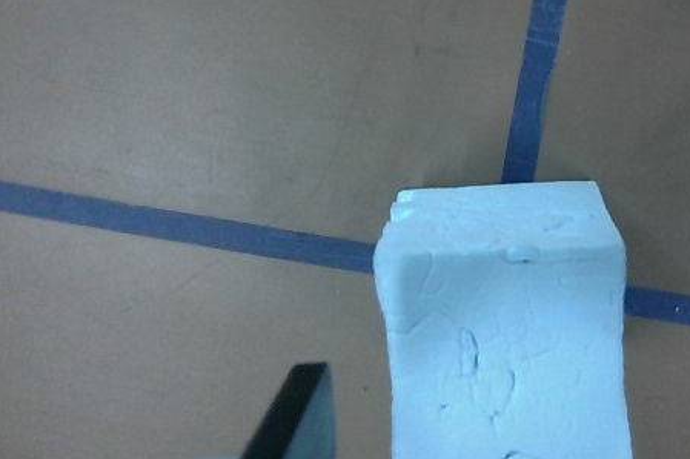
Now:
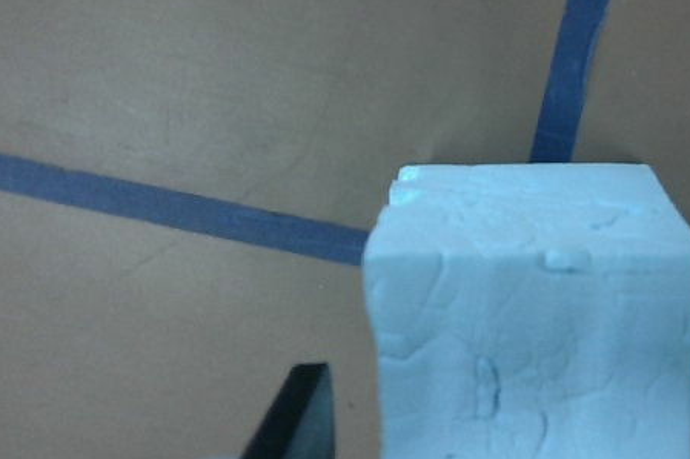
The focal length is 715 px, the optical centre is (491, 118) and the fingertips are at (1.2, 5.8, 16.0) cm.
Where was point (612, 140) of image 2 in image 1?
[565, 163]
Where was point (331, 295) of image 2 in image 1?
[346, 297]
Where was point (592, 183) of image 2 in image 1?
[548, 197]
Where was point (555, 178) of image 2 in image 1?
[519, 195]
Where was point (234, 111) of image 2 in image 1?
[264, 153]
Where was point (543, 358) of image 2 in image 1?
[508, 328]
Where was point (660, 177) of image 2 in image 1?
[603, 190]
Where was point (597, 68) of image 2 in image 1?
[550, 106]
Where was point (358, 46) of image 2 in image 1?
[361, 98]
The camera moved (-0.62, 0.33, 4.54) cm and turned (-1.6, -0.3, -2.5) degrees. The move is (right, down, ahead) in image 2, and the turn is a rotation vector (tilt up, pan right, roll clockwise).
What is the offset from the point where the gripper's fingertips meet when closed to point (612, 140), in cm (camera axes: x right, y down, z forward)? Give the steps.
Same point in image 1: (565, 163)
Lens distortion: small
Without the rotation = (565, 163) rotated by (1.6, 0.3, 2.5) degrees = (567, 146)
Parallax in x = 567 - 612 = -45 px
Pixels from centre = 567 - 491 = 76 px
Depth = (focal length * move right - pixels from centre * move ahead) / parallax = (715 * (-0.62) - 76 * 4.54) / (-45) = (-443.3 - 345.04) / (-45) = -788.34 / (-45) = 17.5 cm
Right of the camera = (x - centre x) * depth / focal length = (612 - 491) * 17.5 / 715 = 3.0 cm
Down from the camera = (y - centre y) * depth / focal length = (140 - 118) * 17.5 / 715 = 0.5 cm
Offset = (right, down, depth) - fingertips = (3.0, 0.5, 17.5) - (1.2, 5.8, 16.0) = (1.8, -5.3, 1.5) cm
Would closing now pinch that exact spot? no
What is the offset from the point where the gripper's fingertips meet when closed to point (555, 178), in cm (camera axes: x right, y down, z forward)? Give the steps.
Same point in image 1: (519, 195)
Lens distortion: small
Without the rotation = (519, 195) rotated by (1.6, 0.3, 2.5) degrees = (520, 176)
Parallax in x = 520 - 555 = -35 px
Pixels from centre = 520 - 491 = 29 px
Depth = (focal length * move right - pixels from centre * move ahead) / parallax = (715 * (-0.62) - 29 * 4.54) / (-35) = (-443.3 - 131.66) / (-35) = -574.96 / (-35) = 16.4 cm
Right of the camera = (x - centre x) * depth / focal length = (555 - 491) * 16.4 / 715 = 1.5 cm
Down from the camera = (y - centre y) * depth / focal length = (178 - 118) * 16.4 / 715 = 1.4 cm
Offset = (right, down, depth) - fingertips = (1.5, 1.4, 16.4) - (1.2, 5.8, 16.0) = (0.3, -4.4, 0.4) cm
Would closing now pinch that exact spot? no
